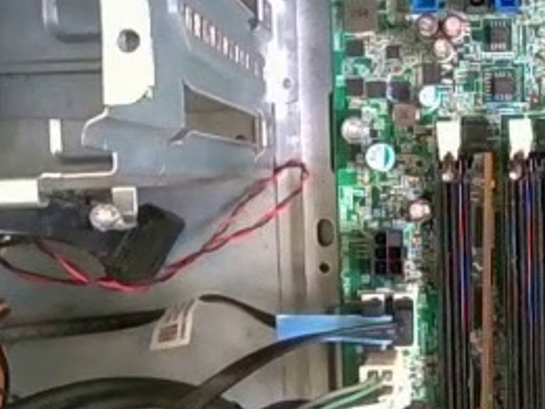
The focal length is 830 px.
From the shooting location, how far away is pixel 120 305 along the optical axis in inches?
11.18

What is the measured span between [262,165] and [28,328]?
9.4cm

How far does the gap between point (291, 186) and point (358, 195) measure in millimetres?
26

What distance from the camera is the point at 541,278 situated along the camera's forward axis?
244 mm

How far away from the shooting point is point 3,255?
0.29 metres

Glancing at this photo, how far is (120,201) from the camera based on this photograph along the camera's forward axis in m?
0.22

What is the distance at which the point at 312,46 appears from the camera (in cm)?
26.9

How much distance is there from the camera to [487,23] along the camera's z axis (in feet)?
0.82

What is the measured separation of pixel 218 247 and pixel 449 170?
77 millimetres

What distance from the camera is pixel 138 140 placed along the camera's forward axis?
0.14 meters

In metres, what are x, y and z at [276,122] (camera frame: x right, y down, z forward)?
(0.002, -0.027, 0.274)

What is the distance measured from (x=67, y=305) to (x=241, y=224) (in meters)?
0.06

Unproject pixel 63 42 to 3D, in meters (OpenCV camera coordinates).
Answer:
(-0.067, -0.053, 0.287)

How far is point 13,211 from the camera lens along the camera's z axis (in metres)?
0.19

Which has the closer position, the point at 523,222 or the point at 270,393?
the point at 523,222

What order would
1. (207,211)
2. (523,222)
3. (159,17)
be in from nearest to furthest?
(159,17) < (523,222) < (207,211)

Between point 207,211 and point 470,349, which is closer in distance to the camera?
point 470,349

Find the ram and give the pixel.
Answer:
(487,345)
